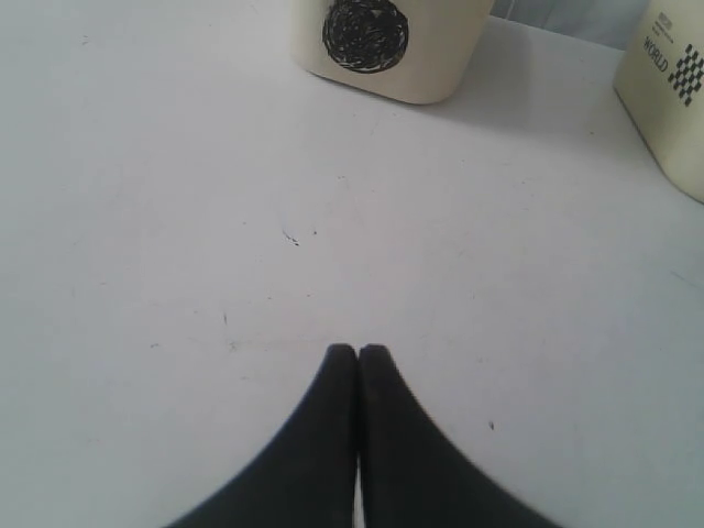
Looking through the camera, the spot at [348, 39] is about 14.7 inches away.
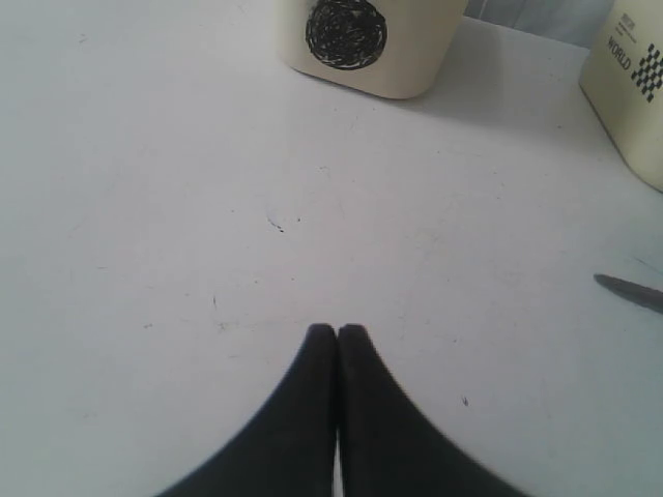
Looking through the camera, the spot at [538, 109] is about 17.5 inches away.
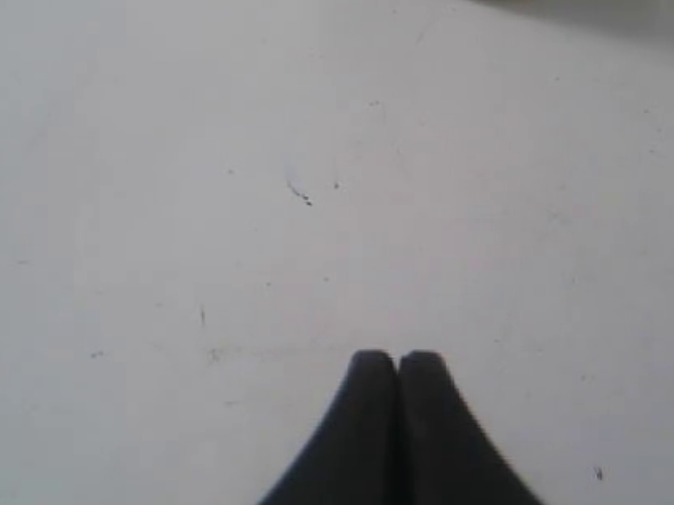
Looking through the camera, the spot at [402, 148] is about 12.3 inches away.
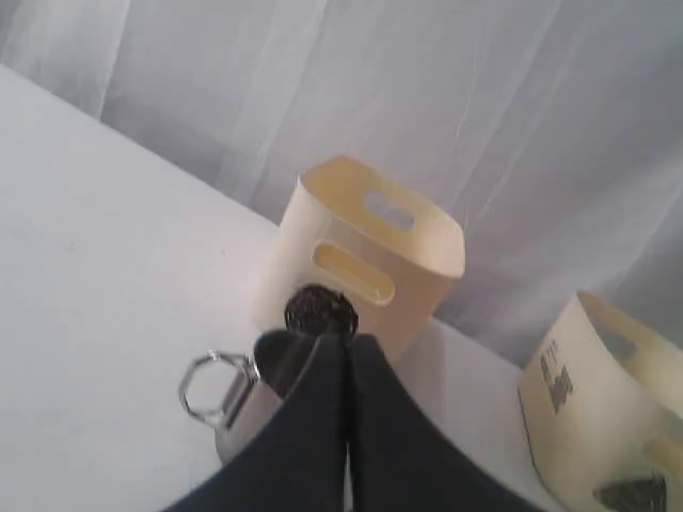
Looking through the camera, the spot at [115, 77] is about 32.3 inches away.
